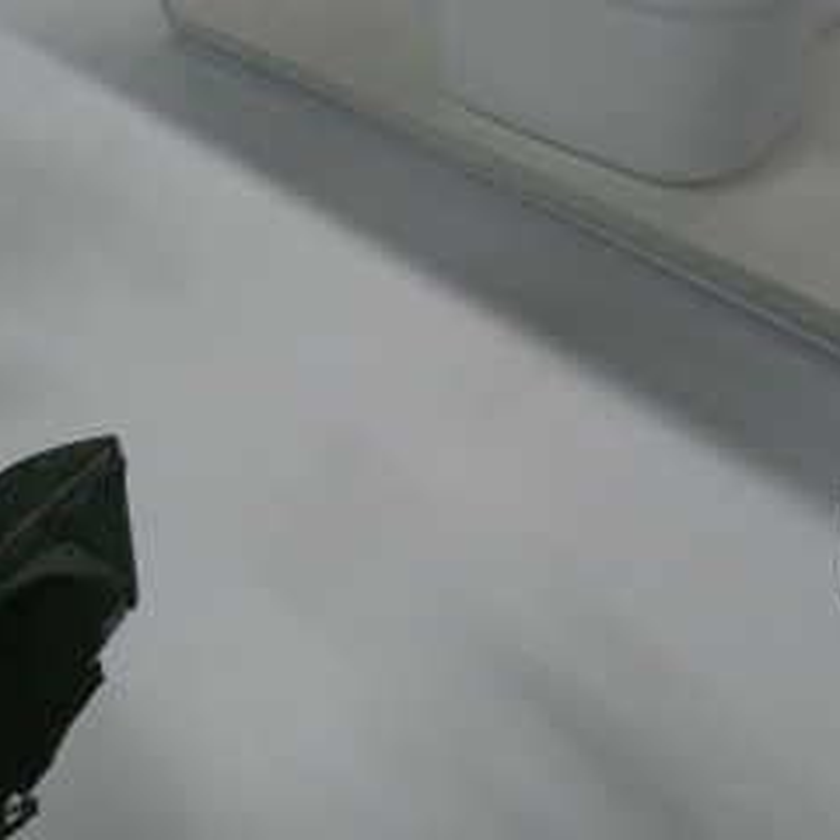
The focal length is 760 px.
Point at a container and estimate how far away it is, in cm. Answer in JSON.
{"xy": [635, 78], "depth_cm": 20.6}
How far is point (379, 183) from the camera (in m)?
0.268
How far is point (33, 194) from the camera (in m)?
0.286
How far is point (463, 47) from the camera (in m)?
0.243
